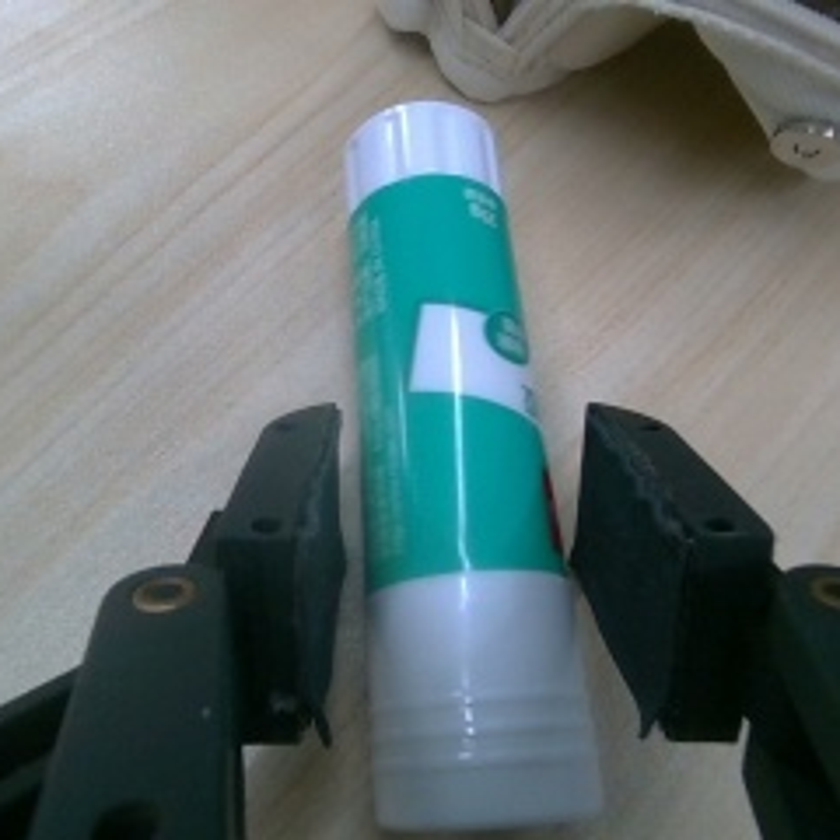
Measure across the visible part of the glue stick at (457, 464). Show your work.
Physical size ≈ 2.2 cm
Opposite edges: (364, 472), (545, 458)
Apparent size = √((545 − 364)² + (472 − 458)²) = 182 px
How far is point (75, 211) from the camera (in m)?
0.132
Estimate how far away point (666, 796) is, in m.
0.101
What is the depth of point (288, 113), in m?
0.144
